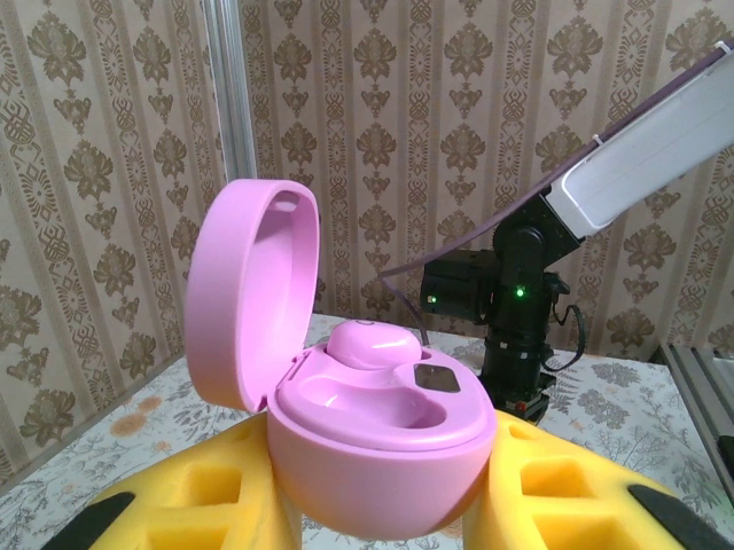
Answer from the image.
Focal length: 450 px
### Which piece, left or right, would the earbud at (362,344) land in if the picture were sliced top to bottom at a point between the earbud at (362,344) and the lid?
right

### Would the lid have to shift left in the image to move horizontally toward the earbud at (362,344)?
no

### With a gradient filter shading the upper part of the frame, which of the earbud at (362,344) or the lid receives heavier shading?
the lid

